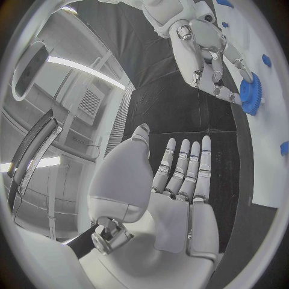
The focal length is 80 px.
Range to the spot at pixel <90, 91>? Round it. Answer: 5 ft.
Less than 6.1 ft between the lens and the spot at pixel <128, 116>? Reply YES or NO. Answer: YES.
i need the depth for the spot at pixel <209, 106>
Round it. Answer: 2 ft.
Along the viewing direction, how far away is the spot at pixel <143, 77>? Round it. Answer: 4 ft.
I'm checking: the spot at pixel <133, 67> further than 8 ft from the camera? Reply YES or NO. Answer: NO.
Is the spot at pixel <88, 110> at less than 10 ft from the camera? Reply YES or NO. Answer: YES.
Need depth of the spot at pixel <89, 158> from the camera. Round it. Answer: 5 ft.
